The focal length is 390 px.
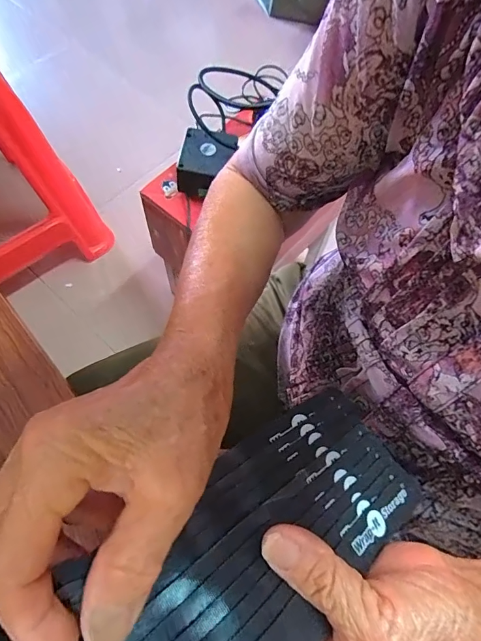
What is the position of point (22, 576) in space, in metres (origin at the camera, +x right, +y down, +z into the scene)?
(-0.071, 0.083, 0.123)

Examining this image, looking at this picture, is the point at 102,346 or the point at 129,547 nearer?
the point at 129,547

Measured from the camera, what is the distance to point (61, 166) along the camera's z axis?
81.5 centimetres

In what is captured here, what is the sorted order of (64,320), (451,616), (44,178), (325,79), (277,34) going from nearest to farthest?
(451,616) < (325,79) < (44,178) < (64,320) < (277,34)

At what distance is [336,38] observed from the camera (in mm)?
210

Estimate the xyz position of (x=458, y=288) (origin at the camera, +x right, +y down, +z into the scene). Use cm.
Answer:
(11.3, -1.7, 21.2)

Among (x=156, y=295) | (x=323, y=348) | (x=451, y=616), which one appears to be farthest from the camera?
(x=156, y=295)

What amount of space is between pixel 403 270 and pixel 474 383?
71mm

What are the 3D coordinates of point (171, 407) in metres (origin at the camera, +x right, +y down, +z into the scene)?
(-0.027, 0.034, 0.150)

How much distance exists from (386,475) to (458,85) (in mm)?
204

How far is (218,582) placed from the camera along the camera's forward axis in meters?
0.167

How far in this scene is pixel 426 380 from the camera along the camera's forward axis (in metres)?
0.224

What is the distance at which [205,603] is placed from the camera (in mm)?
160

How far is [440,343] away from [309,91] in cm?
16.1

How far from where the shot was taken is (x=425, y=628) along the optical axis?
5.99 inches

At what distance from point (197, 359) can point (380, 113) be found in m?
0.165

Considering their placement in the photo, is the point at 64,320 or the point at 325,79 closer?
the point at 325,79

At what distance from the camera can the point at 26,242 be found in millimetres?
781

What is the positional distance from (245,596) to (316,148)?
0.240 meters

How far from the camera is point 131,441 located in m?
0.139

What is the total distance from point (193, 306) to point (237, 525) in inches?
4.28

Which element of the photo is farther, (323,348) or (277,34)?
(277,34)

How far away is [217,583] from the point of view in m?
0.166
